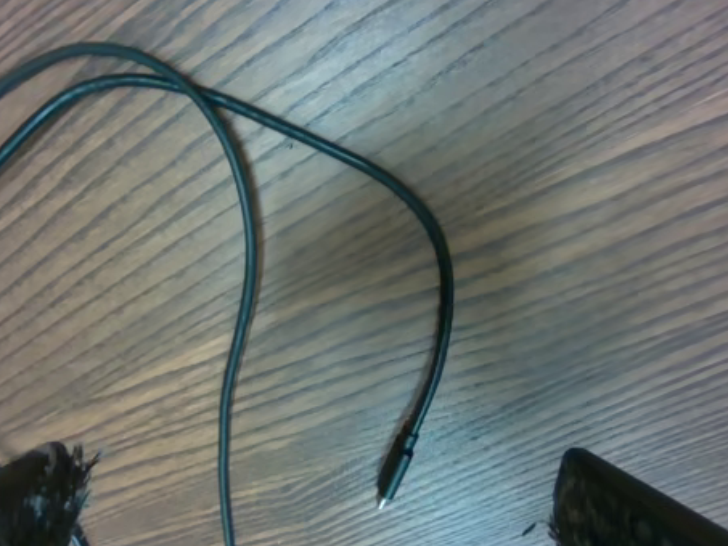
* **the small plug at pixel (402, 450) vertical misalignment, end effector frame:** 7.8 cm down
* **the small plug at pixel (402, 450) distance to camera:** 21.0 cm
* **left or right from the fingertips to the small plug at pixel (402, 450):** Right
